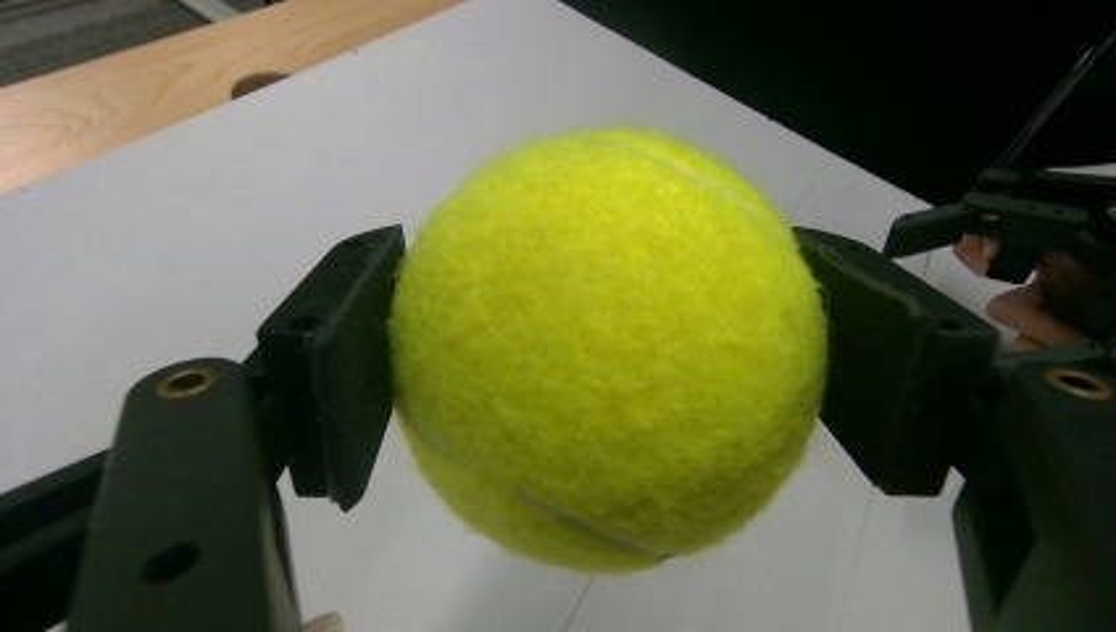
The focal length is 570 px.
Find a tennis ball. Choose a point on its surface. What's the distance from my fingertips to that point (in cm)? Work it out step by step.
Where the fingertips would meet: pixel (582, 291), depth ≈ 10.8 cm
Tennis ball: pixel (606, 327), depth ≈ 7.6 cm
Ahead = object depth − fingertip depth = 7.6 − 10.8 = -3.2 cm
Right of the fingertips ≈ 0.2 cm
Down from the fingertips ≈ 0.6 cm
Total distance = √(ahead² + right² + down²) = √((-3.2)² + 0.2² + 0.6²) = 3.3 cm
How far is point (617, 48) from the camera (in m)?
0.476
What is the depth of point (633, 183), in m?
0.081
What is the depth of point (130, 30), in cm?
139.0
